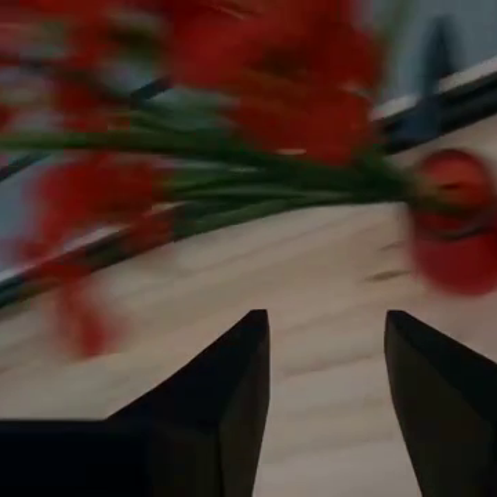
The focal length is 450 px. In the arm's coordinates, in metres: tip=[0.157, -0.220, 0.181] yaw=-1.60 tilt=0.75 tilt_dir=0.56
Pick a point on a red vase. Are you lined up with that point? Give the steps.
Red vase: pixel (464, 234)
Where the gripper would land if it went straight down: (448, 349)
Gap right in the picture ≈ 0.019 m
Gap up in the picture ≈ 0.060 m
Picture right, in the arm's axes = (cos(yaw), sin(yaw)) = (cos(-1.60), sin(-1.60)) = (-0.029, -1.000)
Picture up, in the arm's axes = (-sin(yaw), cos(yaw)) = (1.000, -0.029)
Move = gap right · picture right + gap up · picture up = 0.019 · (-0.029, -1.000) + 0.060 · (1.000, -0.029) = (0.059, -0.021) m
Target = tip + move = (0.157, -0.220) + (0.059, -0.021) = (0.216, -0.241) m
Length of the move = √(0.059² + (-0.021)²) = 0.063 m
Lined up (within 0.02 m)? 0.063 ≥ 0.02, so no
